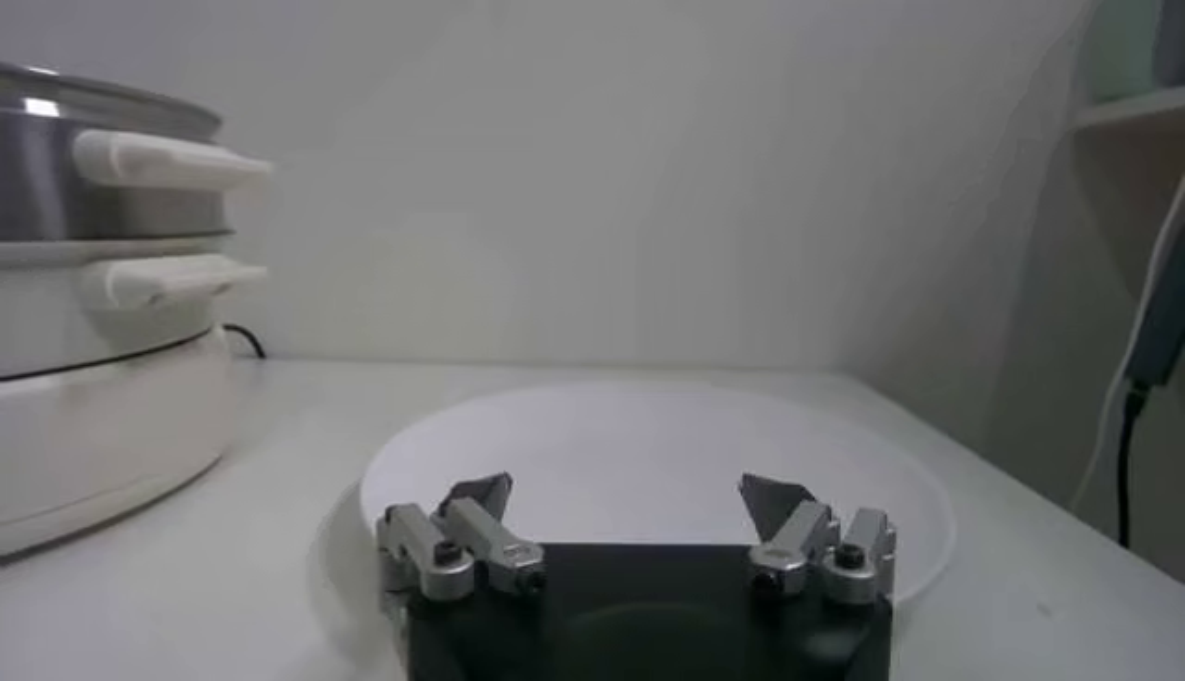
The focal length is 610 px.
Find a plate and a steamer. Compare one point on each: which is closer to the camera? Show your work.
Plate: pixel (648, 454), depth ≈ 42.8 cm
Steamer: pixel (110, 372), depth ≈ 30.5 cm
Compare the depths: 30.5 < 42.8
Closer: steamer
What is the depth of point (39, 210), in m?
0.27
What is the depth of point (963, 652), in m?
0.24
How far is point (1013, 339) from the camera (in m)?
0.68
